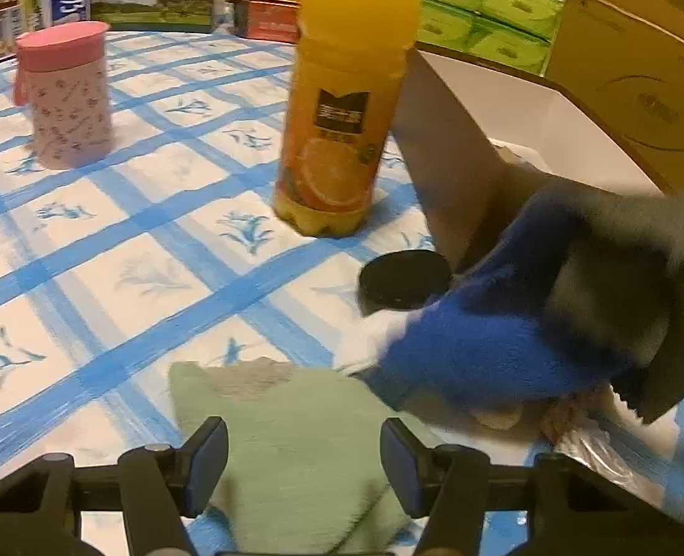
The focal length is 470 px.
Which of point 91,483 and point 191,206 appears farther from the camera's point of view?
point 191,206

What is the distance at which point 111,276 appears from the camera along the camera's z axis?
0.307m

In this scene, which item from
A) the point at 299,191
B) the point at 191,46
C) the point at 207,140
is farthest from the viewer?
the point at 191,46

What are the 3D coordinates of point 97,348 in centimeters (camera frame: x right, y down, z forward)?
(-15.2, 4.2, 26.0)

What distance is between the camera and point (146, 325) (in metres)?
0.283

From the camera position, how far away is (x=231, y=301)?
315 millimetres

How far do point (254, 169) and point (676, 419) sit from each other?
1.509 ft

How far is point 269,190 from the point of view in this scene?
16.81 inches

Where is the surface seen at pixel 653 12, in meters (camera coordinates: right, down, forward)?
(0.461, -0.394, 0.484)

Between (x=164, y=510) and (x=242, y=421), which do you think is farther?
(x=242, y=421)

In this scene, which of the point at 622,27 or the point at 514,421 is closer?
the point at 514,421

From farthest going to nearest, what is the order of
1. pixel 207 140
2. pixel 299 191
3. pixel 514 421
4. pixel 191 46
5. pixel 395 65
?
pixel 191 46 > pixel 207 140 > pixel 299 191 > pixel 395 65 > pixel 514 421

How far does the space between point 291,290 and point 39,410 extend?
19.1cm

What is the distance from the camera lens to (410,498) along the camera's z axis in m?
0.095

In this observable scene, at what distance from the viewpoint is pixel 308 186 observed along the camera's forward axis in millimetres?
367

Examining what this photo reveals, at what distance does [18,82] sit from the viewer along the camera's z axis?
35.5 cm

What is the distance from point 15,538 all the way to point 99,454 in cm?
18.9

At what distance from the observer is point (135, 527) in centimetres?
6.1

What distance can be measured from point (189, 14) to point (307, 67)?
0.677 metres

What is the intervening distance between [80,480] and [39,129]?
425 mm

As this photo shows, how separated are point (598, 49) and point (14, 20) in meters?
0.991

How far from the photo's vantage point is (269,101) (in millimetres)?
588

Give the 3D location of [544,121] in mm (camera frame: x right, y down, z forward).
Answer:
(304, -236, 624)
